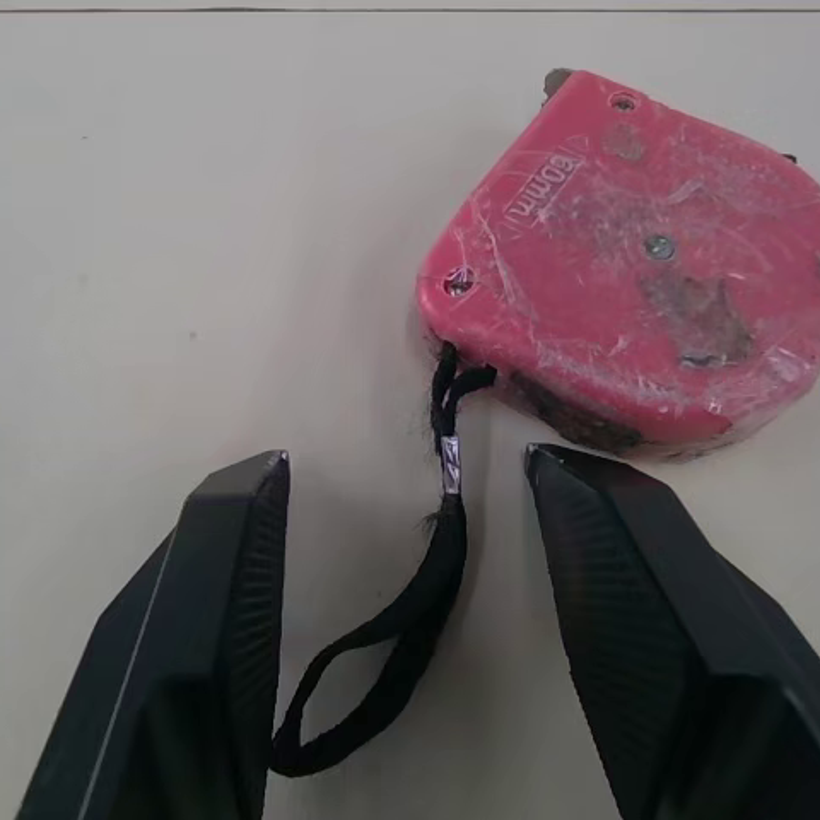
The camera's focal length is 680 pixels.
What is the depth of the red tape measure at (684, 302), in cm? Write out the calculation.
True size ~ 5.6 cm
Edges: (482, 180), (814, 380)
Apparent size = sqrt((814 - 482)**2 + (380 - 180)**2) = 388 px
Depth = focal length * true size / apparent size = 680 * 5.6 / 388 = 9.8 cm
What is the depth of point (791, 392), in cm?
9.0
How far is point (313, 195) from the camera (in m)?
0.130
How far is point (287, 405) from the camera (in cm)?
11.1
